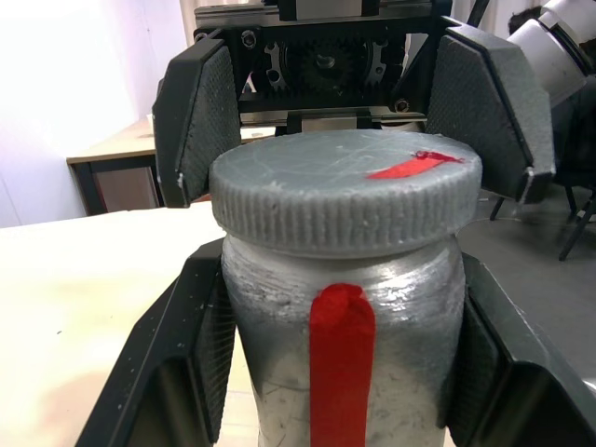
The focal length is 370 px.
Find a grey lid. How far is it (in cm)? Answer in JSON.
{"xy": [299, 195], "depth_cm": 5.4}
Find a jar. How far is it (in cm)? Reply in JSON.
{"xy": [357, 209], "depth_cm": 5.3}
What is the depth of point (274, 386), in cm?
6.8
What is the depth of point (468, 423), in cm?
6.5
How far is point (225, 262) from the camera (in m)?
0.071
